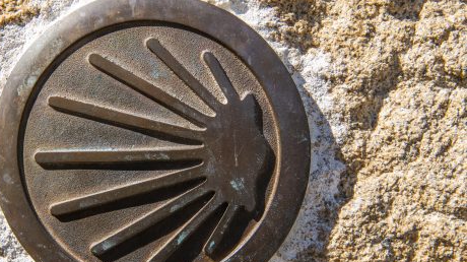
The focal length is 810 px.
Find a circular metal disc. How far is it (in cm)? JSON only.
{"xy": [149, 150], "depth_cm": 30.3}
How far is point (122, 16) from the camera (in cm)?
30.7
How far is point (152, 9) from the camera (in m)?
0.307
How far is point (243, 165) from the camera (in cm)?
30.2
